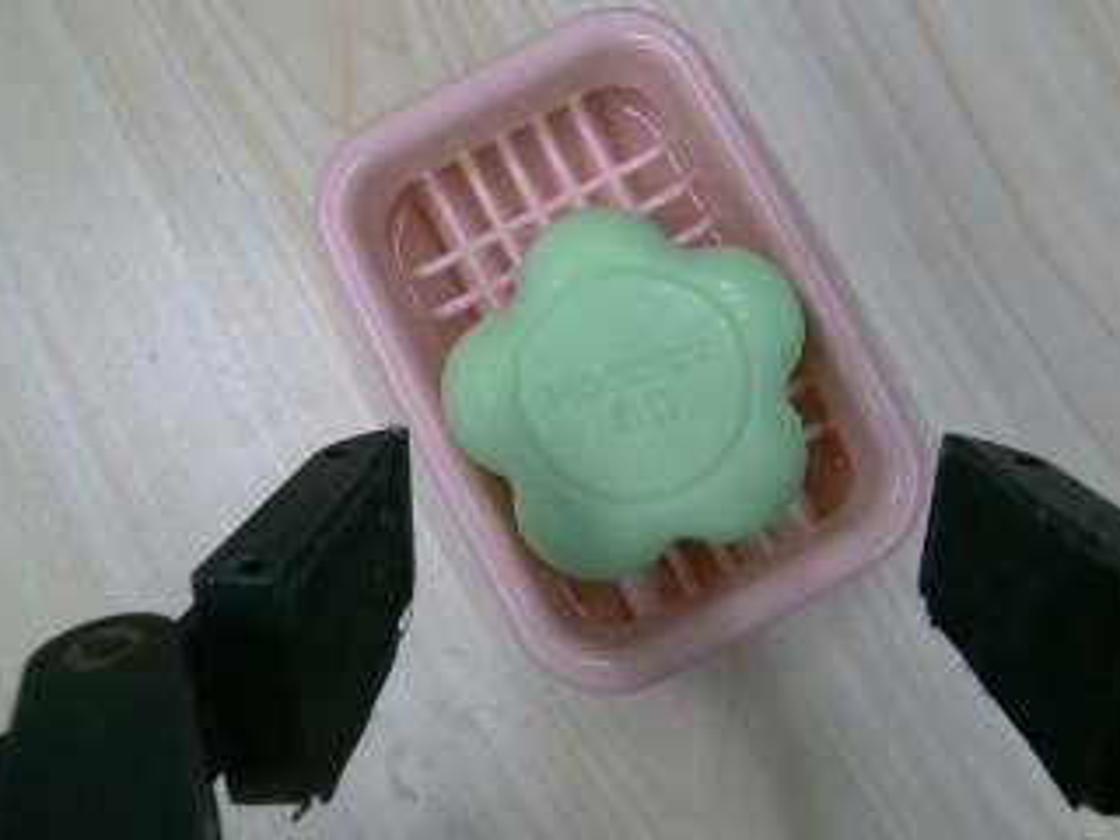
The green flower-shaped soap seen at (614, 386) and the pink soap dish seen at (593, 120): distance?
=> Just about 0.07 meters.
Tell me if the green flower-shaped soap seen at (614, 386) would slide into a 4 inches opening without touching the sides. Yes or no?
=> Yes.
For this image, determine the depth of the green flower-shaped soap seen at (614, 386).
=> Around 0.12 meters.
